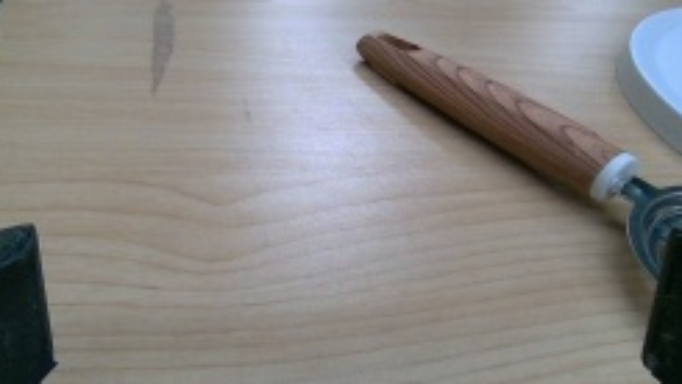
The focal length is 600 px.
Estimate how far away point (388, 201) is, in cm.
19.6
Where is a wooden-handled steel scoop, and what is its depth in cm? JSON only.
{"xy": [560, 146], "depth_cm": 19.9}
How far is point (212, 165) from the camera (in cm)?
20.2
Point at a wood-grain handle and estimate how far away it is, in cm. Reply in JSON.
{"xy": [524, 126], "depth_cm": 20.8}
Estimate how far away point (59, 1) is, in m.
0.285
